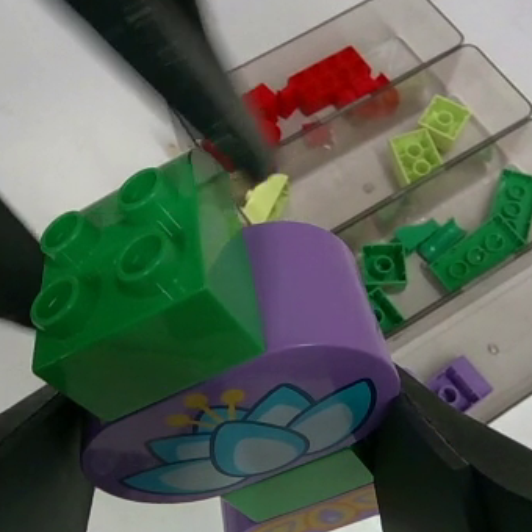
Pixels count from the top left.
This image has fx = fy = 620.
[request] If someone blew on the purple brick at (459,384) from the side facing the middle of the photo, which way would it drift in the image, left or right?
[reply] Right
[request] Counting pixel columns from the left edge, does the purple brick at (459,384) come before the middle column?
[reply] No
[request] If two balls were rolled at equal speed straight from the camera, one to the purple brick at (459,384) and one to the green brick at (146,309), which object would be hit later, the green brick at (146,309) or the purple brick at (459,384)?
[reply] The purple brick
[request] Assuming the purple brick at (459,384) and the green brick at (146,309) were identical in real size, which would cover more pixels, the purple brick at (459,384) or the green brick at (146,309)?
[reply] The green brick
